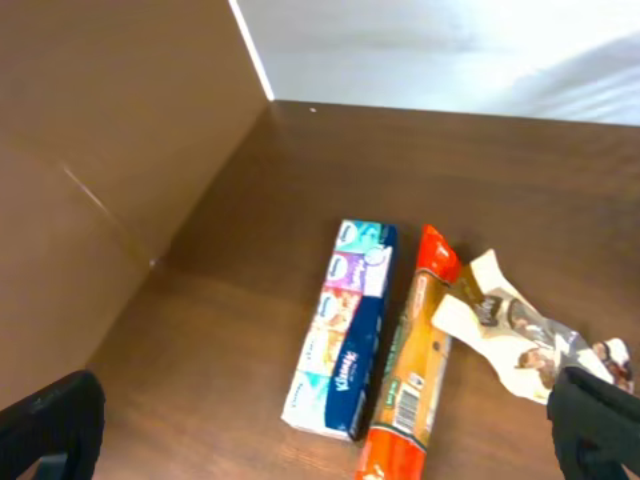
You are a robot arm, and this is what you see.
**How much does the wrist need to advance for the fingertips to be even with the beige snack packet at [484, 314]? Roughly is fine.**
Approx. 32 centimeters.

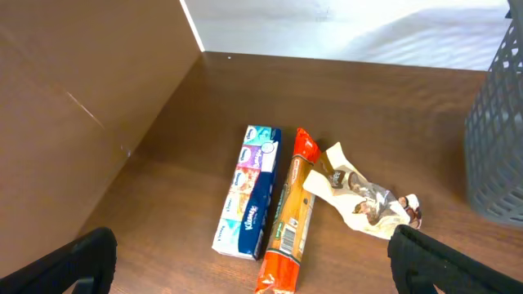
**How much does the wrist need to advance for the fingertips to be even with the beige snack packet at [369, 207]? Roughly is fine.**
Approx. 30 centimeters.

